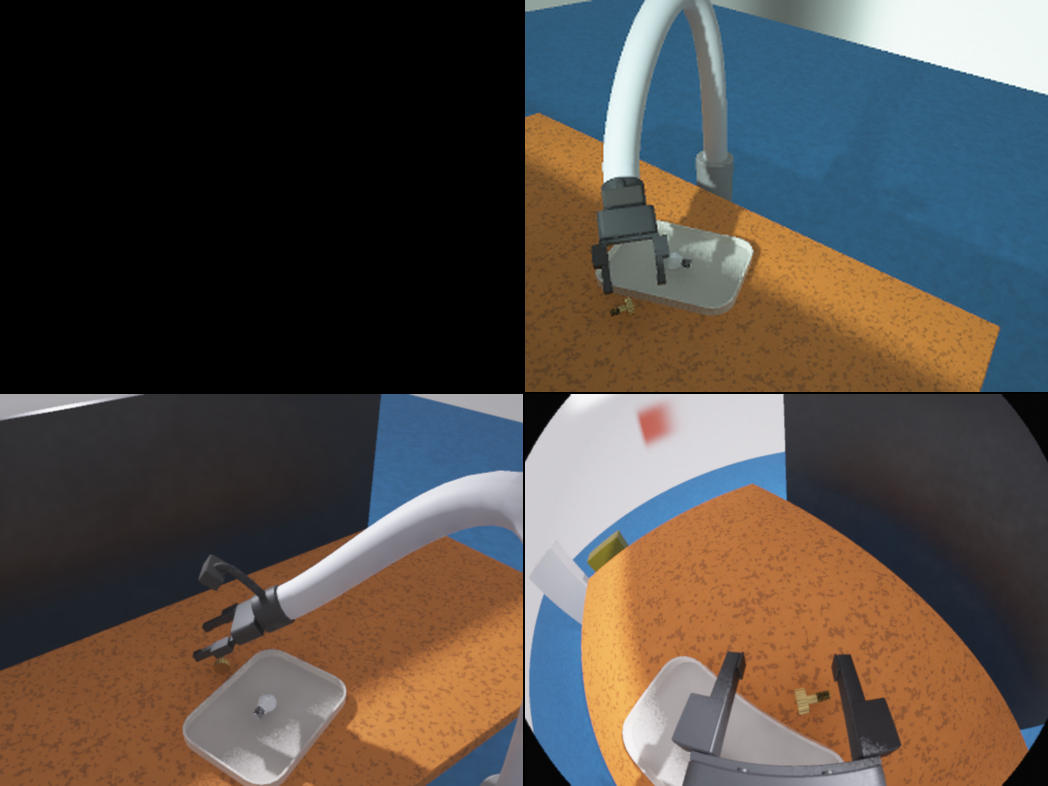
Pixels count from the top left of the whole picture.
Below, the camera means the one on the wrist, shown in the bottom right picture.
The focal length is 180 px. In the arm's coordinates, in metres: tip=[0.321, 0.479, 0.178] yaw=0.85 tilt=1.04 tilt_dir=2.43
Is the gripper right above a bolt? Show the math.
Bolt: pixel (809, 698)
Where the gripper would land if lowered straight down: (789, 675)
Offset right in the image ≈ 0.020 m
Offset up in the image ≈ -0.028 m
Image right, in the arm's axes = (cos(yaw), sin(yaw)) = (cos(0.85), sin(0.85)) = (0.660, 0.751)
Image up, in the arm's axes = (-sin(yaw), cos(yaw)) = (-0.751, 0.660)
Move = offset right × image right + offset up × image up = 0.020 × (0.660, 0.751) + (-0.028) × (-0.751, 0.660) = (0.034, -0.003) m
Target = tip + move = (0.321, 0.479) + (0.034, -0.003) = (0.355, 0.476) m
Distance to move = √(0.034² + (-0.003)²) = 0.034 m
Lined up (within 0.02 m)? 0.034 ≥ 0.02, so no
